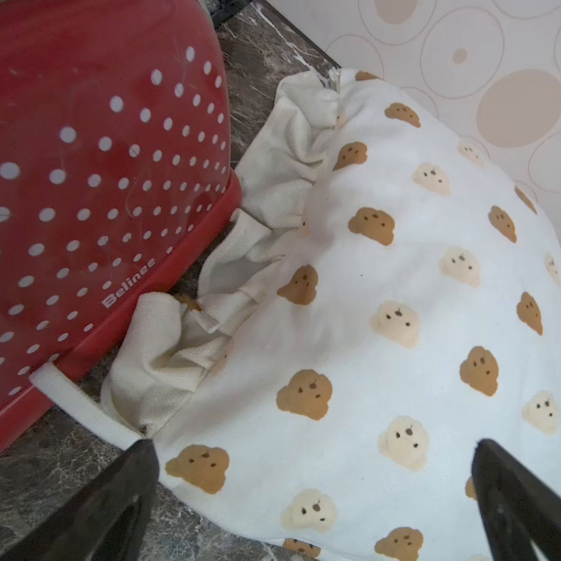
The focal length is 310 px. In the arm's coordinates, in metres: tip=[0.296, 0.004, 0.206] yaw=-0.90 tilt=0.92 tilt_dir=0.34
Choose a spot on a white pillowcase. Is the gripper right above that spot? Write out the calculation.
White pillowcase: at (403, 341)
Going straight down, the gripper lands at: (237, 434)
Gap right in the picture ≈ 0.111 m
Gap up in the picture ≈ 0.059 m
Picture right, in the arm's axes = (cos(yaw), sin(yaw)) = (cos(-0.90), sin(-0.90)) = (0.622, -0.783)
Picture up, in the arm's axes = (-sin(yaw), cos(yaw)) = (0.783, 0.622)
Move = gap right × picture right + gap up × picture up = 0.111 × (0.622, -0.783) + 0.059 × (0.783, 0.622) = (0.115, -0.050) m
Goal = tip + move = (0.296, 0.004) + (0.115, -0.050) = (0.411, -0.046) m
Length of the move = √(0.115² + (-0.050)²) = 0.125 m
Lined up (within 0.02 m)? 0.125 ≥ 0.02, so no
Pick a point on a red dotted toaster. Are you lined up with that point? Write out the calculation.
Red dotted toaster: at (39, 218)
Going straight down, the gripper lands at: (237, 434)
Gap right in the picture ≈ -0.104 m
Gap up in the picture ≈ 0.083 m
Picture right, in the arm's axes = (cos(yaw), sin(yaw)) = (cos(-0.90), sin(-0.90)) = (0.622, -0.783)
Picture up, in the arm's axes = (-sin(yaw), cos(yaw)) = (0.783, 0.622)
Move = gap right × picture right + gap up × picture up = -0.104 × (0.622, -0.783) + 0.083 × (0.783, 0.622) = (0.000, 0.133) m
Goal = tip + move = (0.296, 0.004) + (0.000, 0.133) = (0.296, 0.137) m
Length of the move = √(0.000² + 0.133²) = 0.133 m
Lined up (within 0.02 m)? 0.133 ≥ 0.02, so no
